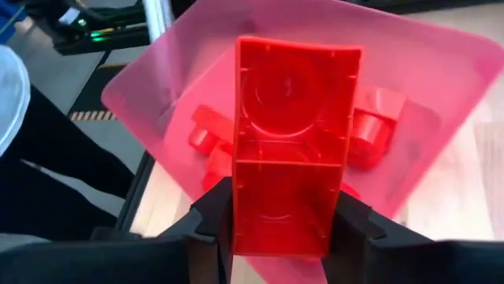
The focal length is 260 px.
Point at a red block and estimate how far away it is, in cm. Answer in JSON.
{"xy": [296, 77], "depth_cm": 6.8}
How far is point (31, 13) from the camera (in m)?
0.371
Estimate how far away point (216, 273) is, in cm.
6.0
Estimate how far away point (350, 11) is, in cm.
19.9
